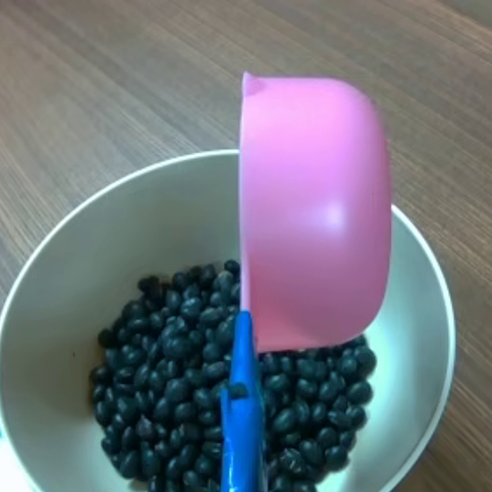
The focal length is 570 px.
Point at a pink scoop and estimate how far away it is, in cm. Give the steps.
Location: (315, 166)
Opposite edges: (240, 212), (390, 212)
Span in the image = 390 - 240 = 150 px
Physical span: about 3.4 cm
Distance from the camera = focal length * physical span / span in the image = 570 * 3.4 / 150 = 12.9 cm
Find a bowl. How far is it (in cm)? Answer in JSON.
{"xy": [157, 225], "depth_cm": 26.2}
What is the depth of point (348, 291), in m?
0.130
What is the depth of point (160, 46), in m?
0.458
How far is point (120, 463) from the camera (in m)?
0.236
